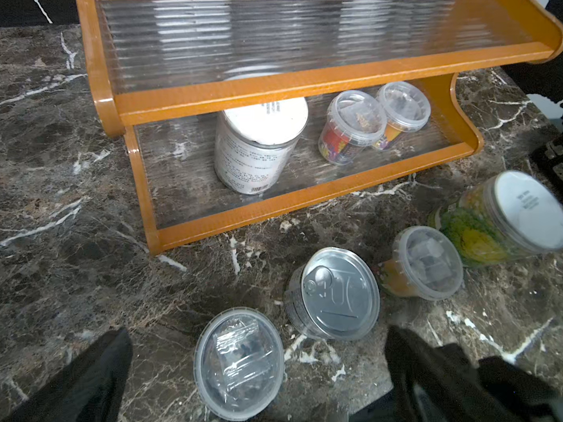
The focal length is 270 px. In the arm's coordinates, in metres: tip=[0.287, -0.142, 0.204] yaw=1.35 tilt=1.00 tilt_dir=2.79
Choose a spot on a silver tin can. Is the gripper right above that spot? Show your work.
Silver tin can: at (333, 293)
Where the gripper would land: (227, 346)
Error right in the picture ≈ 0.095 m
Error up in the picture ≈ 0.039 m
Picture right, in the arm's axes = (cos(yaw), sin(yaw)) = (cos(1.35), sin(1.35)) = (0.219, 0.976)
Picture up, in the arm's axes = (-sin(yaw), cos(yaw)) = (-0.976, 0.219)
Move = error right × picture right + error up × picture up = 0.095 × (0.219, 0.976) + 0.039 × (-0.976, 0.219) = (-0.017, 0.101) m
New position = tip + move = (0.287, -0.142) + (-0.017, 0.101) = (0.270, -0.041) m
Length of the move = √((-0.017)² + 0.101²) = 0.102 m
Lined up (within 0.02 m)? 0.102 ≥ 0.02, so no
